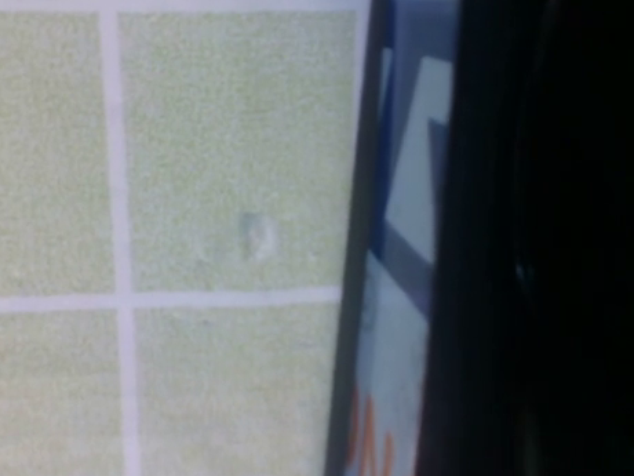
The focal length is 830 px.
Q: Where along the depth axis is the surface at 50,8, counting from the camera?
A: 0.124 m
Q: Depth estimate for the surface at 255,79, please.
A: 0.132 m
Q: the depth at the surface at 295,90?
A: 0.133 m
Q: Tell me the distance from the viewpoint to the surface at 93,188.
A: 0.132 m
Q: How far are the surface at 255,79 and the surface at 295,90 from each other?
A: 0.007 m
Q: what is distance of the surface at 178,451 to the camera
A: 0.147 m
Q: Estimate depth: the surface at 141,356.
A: 0.141 m
